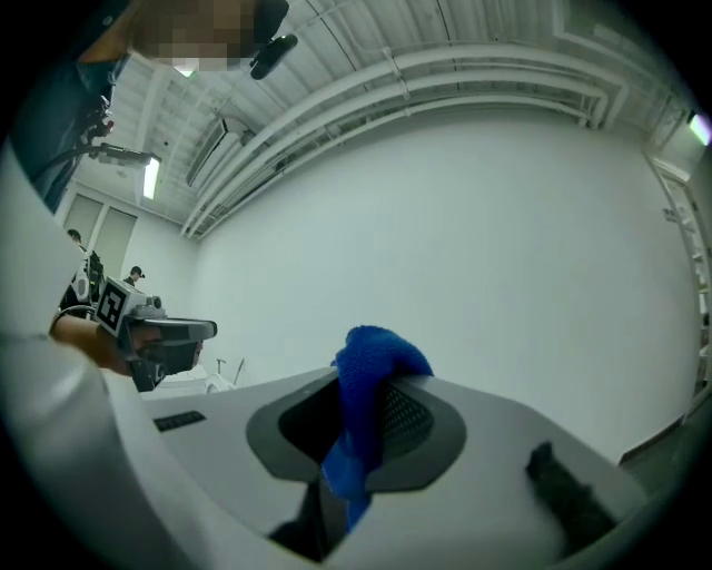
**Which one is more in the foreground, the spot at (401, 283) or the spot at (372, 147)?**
The spot at (401, 283).

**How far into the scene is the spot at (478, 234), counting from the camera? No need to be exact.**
63 cm.

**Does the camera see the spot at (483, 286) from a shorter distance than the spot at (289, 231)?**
Yep.

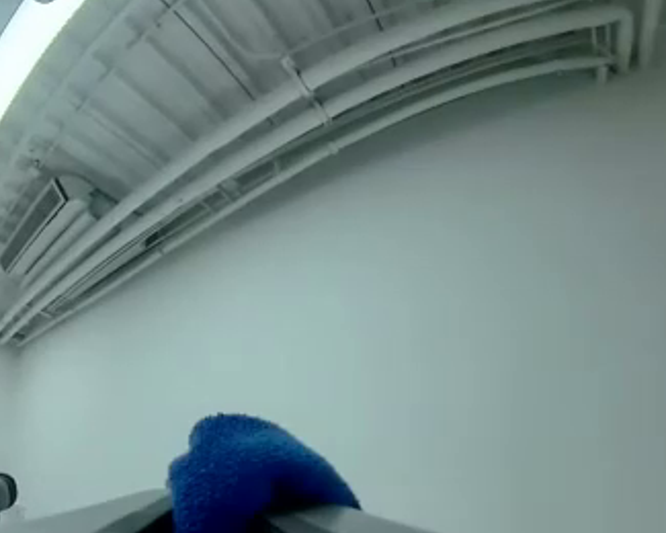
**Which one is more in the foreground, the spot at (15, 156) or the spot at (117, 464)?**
The spot at (15, 156).

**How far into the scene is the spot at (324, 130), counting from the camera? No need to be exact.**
157 cm.

